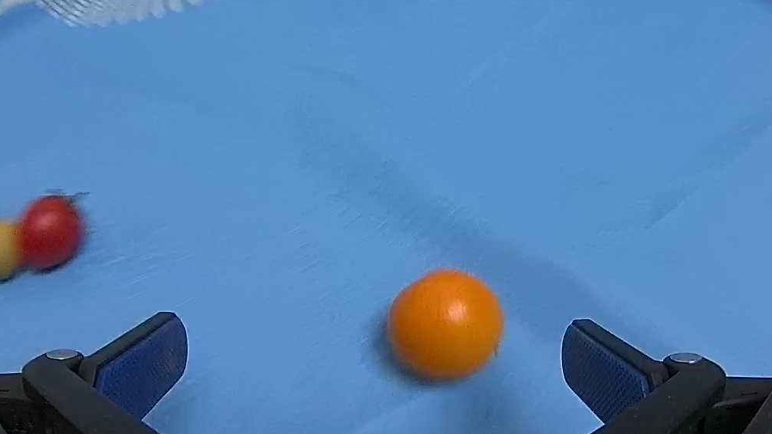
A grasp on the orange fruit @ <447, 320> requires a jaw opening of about 1.5 inches.
